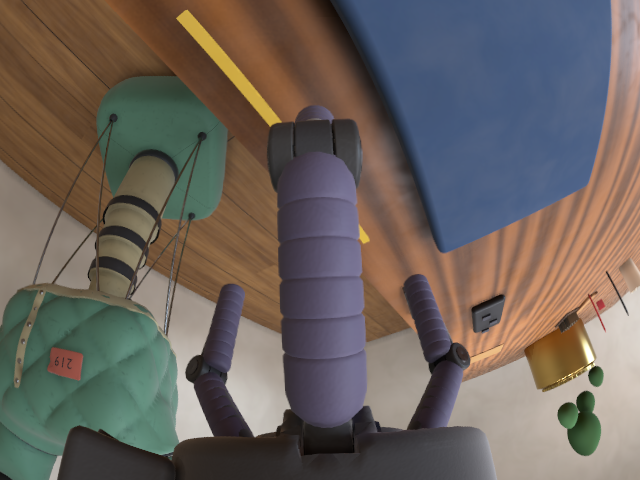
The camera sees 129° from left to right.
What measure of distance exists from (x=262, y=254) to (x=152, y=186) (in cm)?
90.0

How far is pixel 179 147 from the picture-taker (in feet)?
2.497

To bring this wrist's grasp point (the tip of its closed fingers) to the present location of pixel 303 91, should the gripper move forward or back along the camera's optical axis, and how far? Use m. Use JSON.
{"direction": "forward", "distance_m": 0.038}

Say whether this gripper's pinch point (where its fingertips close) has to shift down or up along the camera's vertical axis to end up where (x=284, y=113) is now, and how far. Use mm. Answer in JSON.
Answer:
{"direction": "up", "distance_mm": 90}

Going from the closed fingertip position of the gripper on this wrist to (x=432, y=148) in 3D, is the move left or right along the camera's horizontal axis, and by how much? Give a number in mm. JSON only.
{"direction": "right", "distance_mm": 78}

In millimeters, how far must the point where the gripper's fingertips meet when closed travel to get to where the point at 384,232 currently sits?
177

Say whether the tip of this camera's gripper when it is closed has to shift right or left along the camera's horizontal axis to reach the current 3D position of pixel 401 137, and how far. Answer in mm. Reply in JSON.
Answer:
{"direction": "right", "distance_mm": 55}

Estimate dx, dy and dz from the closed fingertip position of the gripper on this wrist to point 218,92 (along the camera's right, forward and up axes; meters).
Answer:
(-0.068, 0.029, 0.099)

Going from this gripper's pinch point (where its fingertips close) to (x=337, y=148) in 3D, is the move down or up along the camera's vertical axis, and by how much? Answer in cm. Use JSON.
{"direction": "up", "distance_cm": 1.8}

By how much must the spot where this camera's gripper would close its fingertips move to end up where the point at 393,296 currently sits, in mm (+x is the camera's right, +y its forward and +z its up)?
(112, 287, -84)

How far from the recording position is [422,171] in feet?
0.650

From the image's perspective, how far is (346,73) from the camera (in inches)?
6.43

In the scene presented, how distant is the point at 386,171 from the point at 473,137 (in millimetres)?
80

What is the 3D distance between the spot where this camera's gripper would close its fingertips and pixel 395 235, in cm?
18.8

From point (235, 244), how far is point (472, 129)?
1.392m

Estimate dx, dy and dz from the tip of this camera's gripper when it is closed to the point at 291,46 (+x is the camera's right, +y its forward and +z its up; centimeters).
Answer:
(-1.8, 1.3, 12.1)

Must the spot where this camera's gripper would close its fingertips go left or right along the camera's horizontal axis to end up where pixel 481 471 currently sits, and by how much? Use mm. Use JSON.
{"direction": "right", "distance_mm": 29}

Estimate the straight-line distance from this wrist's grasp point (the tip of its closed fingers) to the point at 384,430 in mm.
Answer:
90

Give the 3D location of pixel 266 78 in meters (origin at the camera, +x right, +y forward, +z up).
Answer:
(-0.034, 0.160, 0.103)

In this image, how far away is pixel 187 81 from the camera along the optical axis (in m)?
0.151
